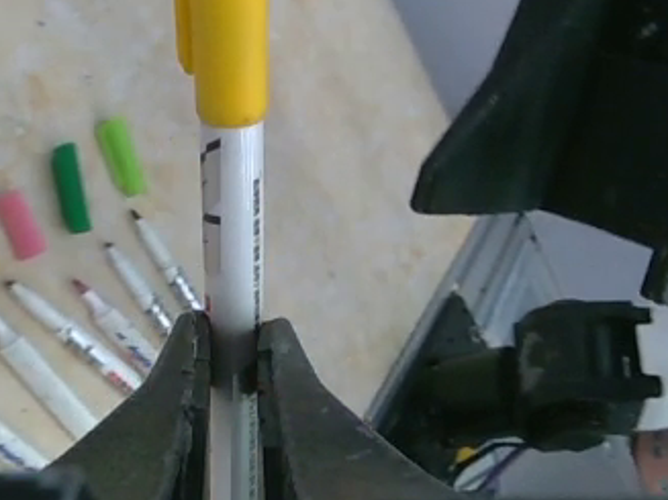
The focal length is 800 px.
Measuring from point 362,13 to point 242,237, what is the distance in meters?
0.582

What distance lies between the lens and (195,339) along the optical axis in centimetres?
12.8

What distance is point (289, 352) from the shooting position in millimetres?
123

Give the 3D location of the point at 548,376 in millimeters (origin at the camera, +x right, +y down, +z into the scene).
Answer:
(129, 77, 506)

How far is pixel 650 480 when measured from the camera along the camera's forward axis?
91.7 cm

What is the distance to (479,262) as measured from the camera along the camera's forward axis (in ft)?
2.393

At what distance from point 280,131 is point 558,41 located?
12.95 inches

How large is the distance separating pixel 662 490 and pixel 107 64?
76.8 cm

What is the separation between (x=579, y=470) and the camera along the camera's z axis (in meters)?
0.805

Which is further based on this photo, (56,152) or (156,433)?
(56,152)

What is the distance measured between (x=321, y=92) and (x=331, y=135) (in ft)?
0.109

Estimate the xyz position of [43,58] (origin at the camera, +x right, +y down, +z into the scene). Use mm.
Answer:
(-143, -95, 377)

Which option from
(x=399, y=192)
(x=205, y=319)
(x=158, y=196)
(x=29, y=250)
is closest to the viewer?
(x=205, y=319)

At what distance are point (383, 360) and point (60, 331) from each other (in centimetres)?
27.6

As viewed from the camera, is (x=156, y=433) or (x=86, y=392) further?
(x=86, y=392)

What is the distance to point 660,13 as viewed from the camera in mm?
239

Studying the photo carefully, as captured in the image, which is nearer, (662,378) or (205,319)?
(205,319)

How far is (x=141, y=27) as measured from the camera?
44.2cm

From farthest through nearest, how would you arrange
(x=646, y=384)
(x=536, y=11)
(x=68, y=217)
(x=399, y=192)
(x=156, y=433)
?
(x=399, y=192)
(x=646, y=384)
(x=68, y=217)
(x=536, y=11)
(x=156, y=433)

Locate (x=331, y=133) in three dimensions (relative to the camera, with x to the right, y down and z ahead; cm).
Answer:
(-0.3, -8.5, 58.5)

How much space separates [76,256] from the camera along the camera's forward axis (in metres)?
0.365

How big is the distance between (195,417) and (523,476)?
2.117 feet

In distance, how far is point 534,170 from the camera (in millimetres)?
236
